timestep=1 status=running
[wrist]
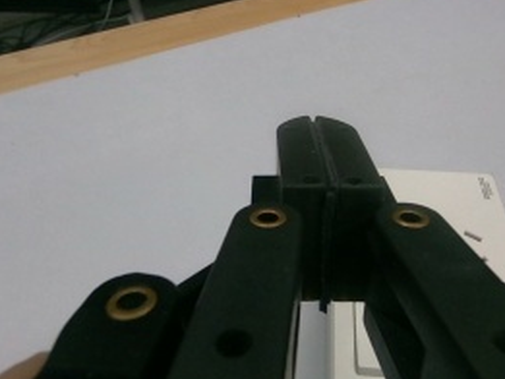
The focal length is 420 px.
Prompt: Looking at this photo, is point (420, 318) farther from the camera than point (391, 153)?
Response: no

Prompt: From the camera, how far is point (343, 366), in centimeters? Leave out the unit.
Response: 16.3

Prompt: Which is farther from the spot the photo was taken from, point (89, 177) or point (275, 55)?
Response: point (275, 55)

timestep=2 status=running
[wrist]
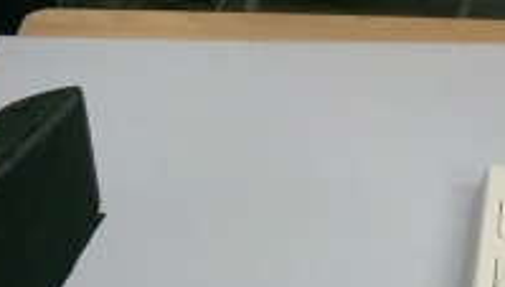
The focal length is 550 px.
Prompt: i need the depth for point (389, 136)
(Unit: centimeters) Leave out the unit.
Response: 38.4

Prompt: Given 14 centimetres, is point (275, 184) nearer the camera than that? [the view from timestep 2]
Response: no

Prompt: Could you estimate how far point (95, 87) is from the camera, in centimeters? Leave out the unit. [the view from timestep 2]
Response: 41.0

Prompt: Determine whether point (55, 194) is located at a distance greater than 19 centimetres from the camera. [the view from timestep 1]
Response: yes

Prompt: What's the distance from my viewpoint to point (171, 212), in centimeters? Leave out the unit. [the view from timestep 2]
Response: 31.2

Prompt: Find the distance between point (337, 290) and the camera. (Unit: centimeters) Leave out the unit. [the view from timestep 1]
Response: 9.1

